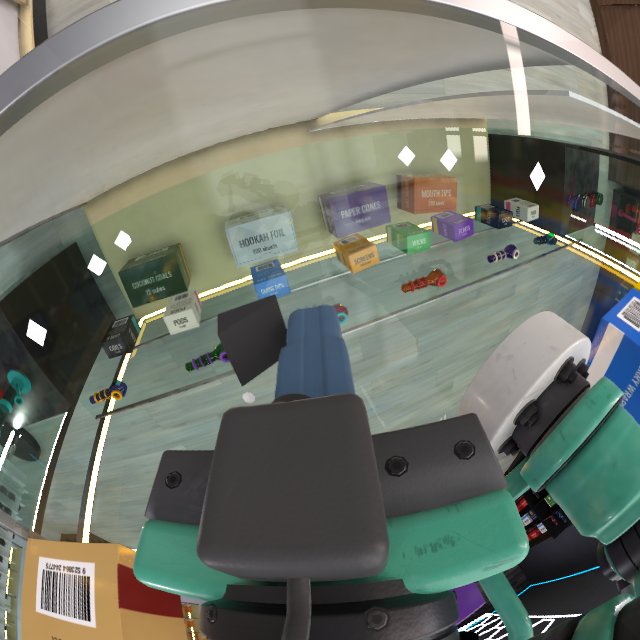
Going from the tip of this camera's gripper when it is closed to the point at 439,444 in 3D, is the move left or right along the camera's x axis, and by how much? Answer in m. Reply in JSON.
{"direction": "right", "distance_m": 0.027}

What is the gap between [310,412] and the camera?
0.045 meters

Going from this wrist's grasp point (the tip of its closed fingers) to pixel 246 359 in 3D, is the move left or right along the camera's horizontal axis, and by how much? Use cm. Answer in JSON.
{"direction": "left", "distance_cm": 2.8}

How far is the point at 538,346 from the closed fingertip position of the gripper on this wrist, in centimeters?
17.0

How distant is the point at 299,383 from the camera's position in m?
0.086

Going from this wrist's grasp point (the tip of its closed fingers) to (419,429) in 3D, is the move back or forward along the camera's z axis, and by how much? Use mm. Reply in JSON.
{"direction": "back", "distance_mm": 71}

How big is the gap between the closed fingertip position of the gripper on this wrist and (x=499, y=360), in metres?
0.154

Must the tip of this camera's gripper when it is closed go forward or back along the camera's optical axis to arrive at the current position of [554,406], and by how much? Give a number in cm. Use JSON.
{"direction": "forward", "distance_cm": 3.5}

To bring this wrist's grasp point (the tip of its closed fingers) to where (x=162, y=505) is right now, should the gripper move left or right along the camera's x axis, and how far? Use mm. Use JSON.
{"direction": "left", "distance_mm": 33}

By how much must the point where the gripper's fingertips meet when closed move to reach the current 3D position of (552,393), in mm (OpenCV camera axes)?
(180, 54, 41)

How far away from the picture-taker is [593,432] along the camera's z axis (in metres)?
0.124

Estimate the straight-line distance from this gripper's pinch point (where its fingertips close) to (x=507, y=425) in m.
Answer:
0.171

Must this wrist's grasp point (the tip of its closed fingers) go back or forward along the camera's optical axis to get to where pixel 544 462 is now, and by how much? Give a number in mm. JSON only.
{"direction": "forward", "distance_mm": 19}

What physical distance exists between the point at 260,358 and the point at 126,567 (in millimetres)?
343

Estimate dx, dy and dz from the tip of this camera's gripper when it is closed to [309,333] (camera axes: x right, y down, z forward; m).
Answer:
(-0.002, 0.003, -0.021)

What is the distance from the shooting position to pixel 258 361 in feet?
0.394

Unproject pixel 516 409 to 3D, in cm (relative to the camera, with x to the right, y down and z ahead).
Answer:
(14.0, 6.4, 16.9)

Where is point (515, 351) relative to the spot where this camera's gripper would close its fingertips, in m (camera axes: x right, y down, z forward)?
(0.148, 0.022, 0.055)

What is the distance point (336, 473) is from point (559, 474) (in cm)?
22.0
